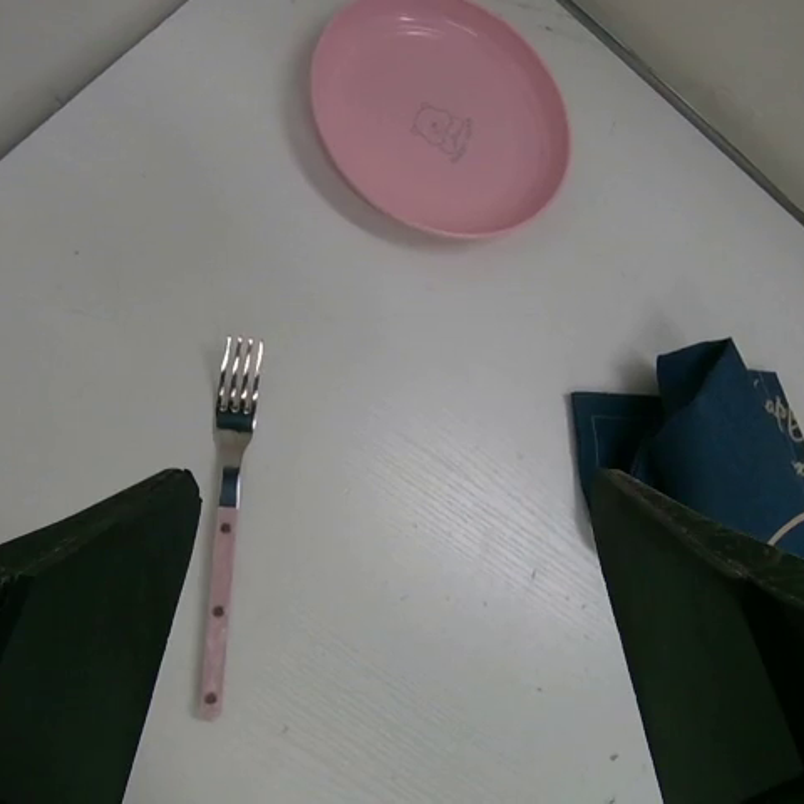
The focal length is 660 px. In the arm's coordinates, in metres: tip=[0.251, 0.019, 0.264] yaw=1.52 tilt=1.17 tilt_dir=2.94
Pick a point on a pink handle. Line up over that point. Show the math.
Pink handle: at (210, 702)
Spot straight below the gripper: (266, 542)
Offset right in the image ≈ -0.027 m
Offset up in the image ≈ -0.087 m
Image right, in the arm's axes = (cos(yaw), sin(yaw)) = (cos(1.52), sin(1.52)) = (0.051, 0.999)
Image up, in the arm's axes = (-sin(yaw), cos(yaw)) = (-0.999, 0.051)
Move = offset right · image right + offset up · image up = -0.027 · (0.051, 0.999) + (-0.087) · (-0.999, 0.051) = (0.086, -0.031) m
Goal = tip + move = (0.251, 0.019) + (0.086, -0.031) = (0.337, -0.012) m
Distance to move = √(0.086² + (-0.031)²) = 0.091 m
Lined up before the move (within 0.02 m)? 0.091 ≥ 0.02, so no
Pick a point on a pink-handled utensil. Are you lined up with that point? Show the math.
Pink-handled utensil: at (240, 367)
Spot straight below the gripper: (266, 542)
Offset right in the image ≈ -0.021 m
Offset up in the image ≈ 0.105 m
Image right, in the arm's axes = (cos(yaw), sin(yaw)) = (cos(1.52), sin(1.52)) = (0.051, 0.999)
Image up, in the arm's axes = (-sin(yaw), cos(yaw)) = (-0.999, 0.051)
Move = offset right · image right + offset up · image up = -0.021 · (0.051, 0.999) + 0.105 · (-0.999, 0.051) = (-0.106, -0.016) m
Goal = tip + move = (0.251, 0.019) + (-0.106, -0.016) = (0.145, 0.003) m
Distance to move = √((-0.106)² + (-0.016)²) = 0.107 m
Lined up (within 0.02 m)? 0.107 ≥ 0.02, so no
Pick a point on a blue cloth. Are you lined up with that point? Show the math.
Blue cloth: at (717, 443)
Spot straight below the gripper: (266, 542)
Offset right in the image ≈ 0.285 m
Offset up in the image ≈ 0.065 m
Image right, in the arm's axes = (cos(yaw), sin(yaw)) = (cos(1.52), sin(1.52)) = (0.051, 0.999)
Image up, in the arm's axes = (-sin(yaw), cos(yaw)) = (-0.999, 0.051)
Move = offset right · image right + offset up · image up = 0.285 · (0.051, 0.999) + 0.065 · (-0.999, 0.051) = (-0.050, 0.288) m
Goal = tip + move = (0.251, 0.019) + (-0.050, 0.288) = (0.201, 0.307) m
Distance to move = √((-0.050)² + 0.288²) = 0.292 m
Lined up (within 0.02 m)? 0.292 ≥ 0.02, so no
